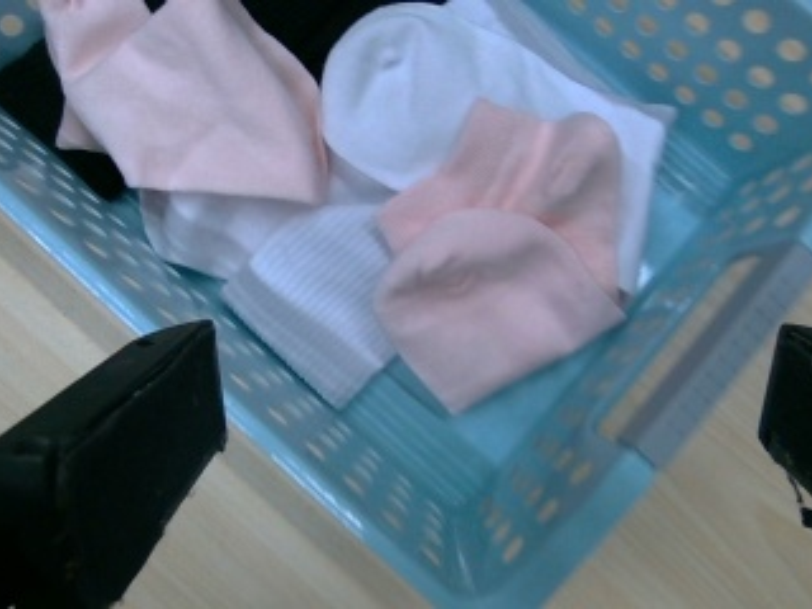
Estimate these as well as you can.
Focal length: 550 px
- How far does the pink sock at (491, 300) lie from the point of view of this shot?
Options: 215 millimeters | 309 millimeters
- 215 millimeters
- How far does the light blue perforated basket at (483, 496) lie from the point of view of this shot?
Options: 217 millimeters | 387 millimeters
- 217 millimeters
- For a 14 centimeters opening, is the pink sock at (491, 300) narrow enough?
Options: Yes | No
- Yes
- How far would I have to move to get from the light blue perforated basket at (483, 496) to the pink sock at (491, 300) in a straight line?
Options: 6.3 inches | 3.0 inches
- 3.0 inches
